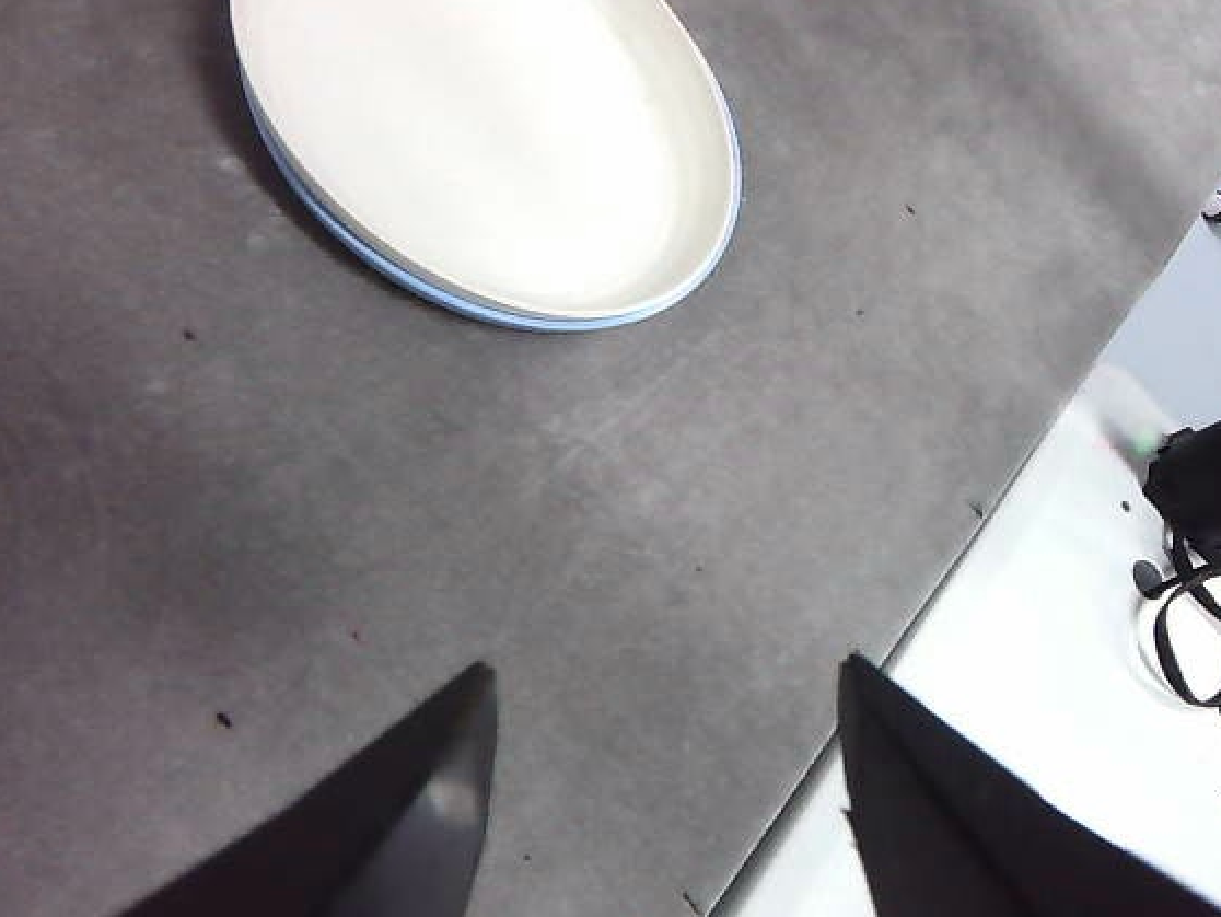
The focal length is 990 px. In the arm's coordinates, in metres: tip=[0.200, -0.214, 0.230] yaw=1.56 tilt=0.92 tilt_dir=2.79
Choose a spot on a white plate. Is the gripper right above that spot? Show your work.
White plate: at (491, 99)
Going straight down, the gripper lands at: (392, 859)
Offset right in the picture ≈ 0.002 m
Offset up in the picture ≈ 0.287 m
Picture right, in the arm's axes = (cos(yaw), sin(yaw)) = (cos(1.56), sin(1.56)) = (0.011, 1.000)
Picture up, in the arm's axes = (-sin(yaw), cos(yaw)) = (-1.000, 0.011)
Move = offset right · picture right + offset up · picture up = 0.002 · (0.011, 1.000) + 0.287 · (-1.000, 0.011) = (-0.287, 0.005) m
Target = tip + move = (0.200, -0.214) + (-0.287, 0.005) = (-0.087, -0.209) m
Distance to move = √((-0.287)² + 0.005²) = 0.287 m
Lined up (within 0.02 m)? 0.287 ≥ 0.02, so no
